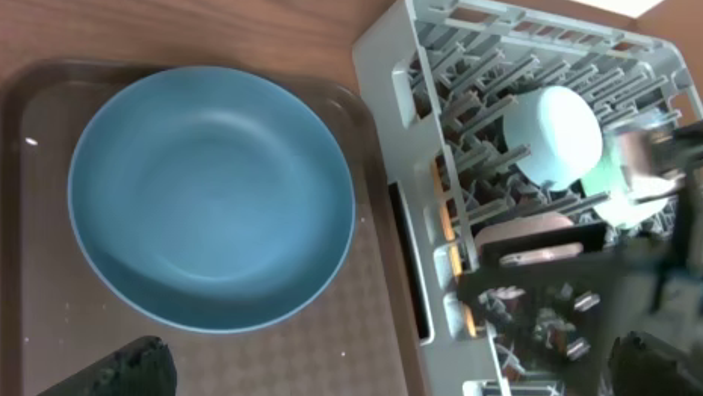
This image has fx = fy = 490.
Q1. Looking at this photo, what's the depth of pixel (117, 210)?
A1. roughly 14.3 inches

Q2. How far is pixel (525, 222) from me, looking through this camera?
A2. roughly 17.2 inches

Q3. distance camera pixel (322, 336)
A3. roughly 16.3 inches

Q4. Which of pixel (245, 278) and pixel (387, 266) is at the front, depth-wise?
A4. pixel (245, 278)

Q5. What's the camera's distance to pixel (528, 147)?
A5. roughly 18.7 inches

Q6. What's the depth of pixel (188, 355) in this frame?
A6. roughly 14.4 inches

Q7. Using depth, how far is pixel (387, 266) from pixel (528, 147)?
A7. roughly 7.2 inches

